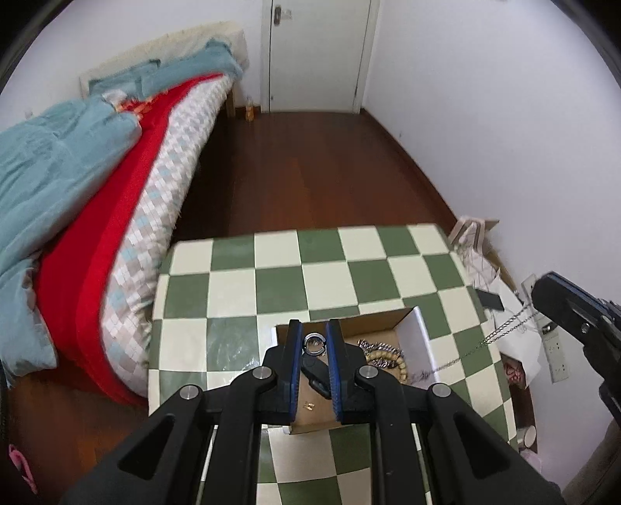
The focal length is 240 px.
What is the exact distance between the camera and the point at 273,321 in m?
0.33

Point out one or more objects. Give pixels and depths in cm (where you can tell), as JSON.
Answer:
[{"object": "open white cardboard box", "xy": [421, 334], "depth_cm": 26.5}, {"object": "small silver ring", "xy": [314, 344]}]

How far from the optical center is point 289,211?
1.10 metres

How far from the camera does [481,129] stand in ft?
2.49

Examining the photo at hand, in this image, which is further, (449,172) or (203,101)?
(449,172)

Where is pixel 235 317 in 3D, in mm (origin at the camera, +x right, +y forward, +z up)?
(-112, 330, -79)

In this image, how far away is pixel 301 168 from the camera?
131.8 cm

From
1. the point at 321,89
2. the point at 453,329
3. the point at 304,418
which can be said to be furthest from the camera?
the point at 321,89

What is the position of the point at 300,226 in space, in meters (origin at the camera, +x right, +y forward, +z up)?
(-0.053, 1.052, 0.163)

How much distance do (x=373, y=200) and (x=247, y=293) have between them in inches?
40.49

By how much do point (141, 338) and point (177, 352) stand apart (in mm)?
84

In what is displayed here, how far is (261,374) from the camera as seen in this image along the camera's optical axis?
0.08 meters

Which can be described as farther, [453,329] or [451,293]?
[451,293]

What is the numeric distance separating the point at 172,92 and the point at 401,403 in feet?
5.14

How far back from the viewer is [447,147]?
1.04 metres

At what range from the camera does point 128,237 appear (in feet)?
1.20

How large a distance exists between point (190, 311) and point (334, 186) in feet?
3.56

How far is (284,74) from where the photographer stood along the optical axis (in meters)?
1.57
